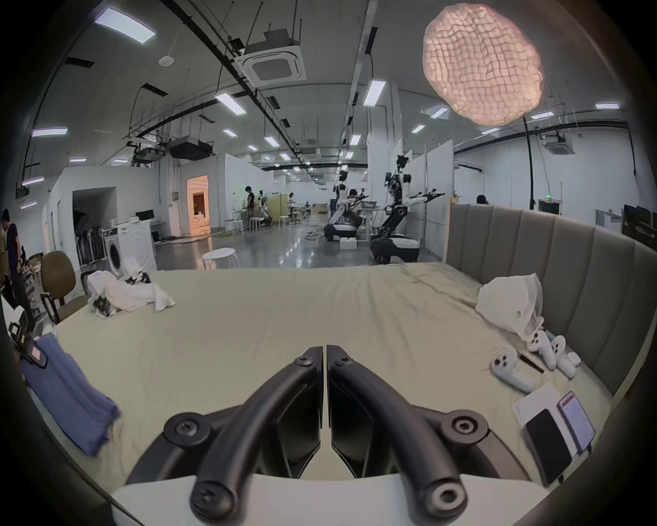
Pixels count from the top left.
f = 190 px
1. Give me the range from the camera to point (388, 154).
510.2 cm.
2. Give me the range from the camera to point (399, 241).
247.8 cm.
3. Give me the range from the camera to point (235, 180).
616.7 cm.
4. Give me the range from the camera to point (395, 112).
464.0 cm.
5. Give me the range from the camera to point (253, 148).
645.7 cm.
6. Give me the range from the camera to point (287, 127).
641.0 cm.
